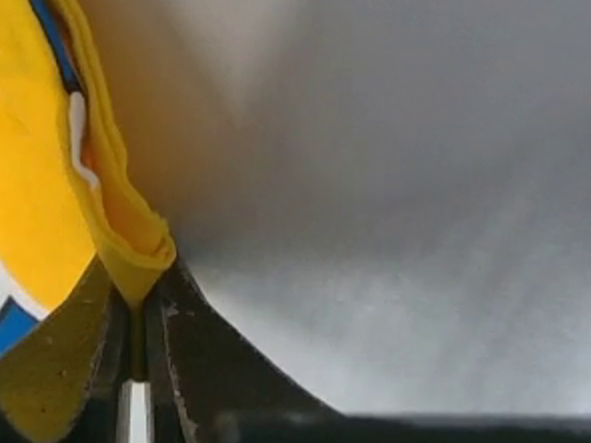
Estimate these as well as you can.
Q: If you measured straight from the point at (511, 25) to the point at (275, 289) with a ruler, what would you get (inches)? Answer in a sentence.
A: The direct distance between the point at (511, 25) and the point at (275, 289) works out to 2.4 inches.
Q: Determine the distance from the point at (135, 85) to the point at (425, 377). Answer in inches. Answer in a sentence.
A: The segment joining the point at (135, 85) and the point at (425, 377) has a length of 2.4 inches.
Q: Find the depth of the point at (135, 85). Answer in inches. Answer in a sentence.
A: Relative to the camera, the point at (135, 85) sits at a depth of 4.6 inches.
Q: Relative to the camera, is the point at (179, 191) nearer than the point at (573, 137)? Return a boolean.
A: False
